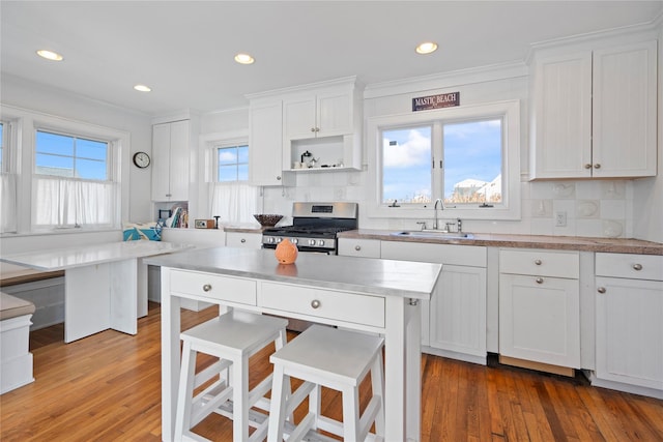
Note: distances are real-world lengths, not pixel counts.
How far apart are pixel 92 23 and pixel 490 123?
3259mm

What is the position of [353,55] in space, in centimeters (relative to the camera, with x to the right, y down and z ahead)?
(19, -138, 260)

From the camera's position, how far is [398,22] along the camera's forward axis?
2.13 metres

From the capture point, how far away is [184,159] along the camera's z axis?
163 inches

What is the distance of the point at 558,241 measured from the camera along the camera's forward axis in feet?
7.07

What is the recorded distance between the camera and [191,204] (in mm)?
4129

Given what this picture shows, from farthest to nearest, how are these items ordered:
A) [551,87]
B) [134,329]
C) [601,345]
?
1. [134,329]
2. [551,87]
3. [601,345]

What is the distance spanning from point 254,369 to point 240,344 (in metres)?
1.09

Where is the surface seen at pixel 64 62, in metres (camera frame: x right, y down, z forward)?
(-2.37, -1.41, 2.77)

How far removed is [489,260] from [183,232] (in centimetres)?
343

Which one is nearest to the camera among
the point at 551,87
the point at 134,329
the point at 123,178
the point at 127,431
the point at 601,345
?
the point at 127,431

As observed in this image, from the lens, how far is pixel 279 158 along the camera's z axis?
134 inches

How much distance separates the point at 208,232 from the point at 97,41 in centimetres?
201

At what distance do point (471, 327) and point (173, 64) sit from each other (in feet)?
11.0

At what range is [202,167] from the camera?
13.9 ft

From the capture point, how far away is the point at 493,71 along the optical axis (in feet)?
9.11

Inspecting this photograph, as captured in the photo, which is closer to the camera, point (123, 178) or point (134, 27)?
point (134, 27)

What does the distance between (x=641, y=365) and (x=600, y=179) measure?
1352 millimetres

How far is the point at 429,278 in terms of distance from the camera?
120 cm

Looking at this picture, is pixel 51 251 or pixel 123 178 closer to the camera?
pixel 51 251

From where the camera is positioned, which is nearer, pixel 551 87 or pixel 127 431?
pixel 127 431

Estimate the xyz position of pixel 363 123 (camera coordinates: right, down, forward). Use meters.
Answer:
(0.33, -1.03, 3.28)

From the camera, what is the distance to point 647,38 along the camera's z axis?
2.14 metres
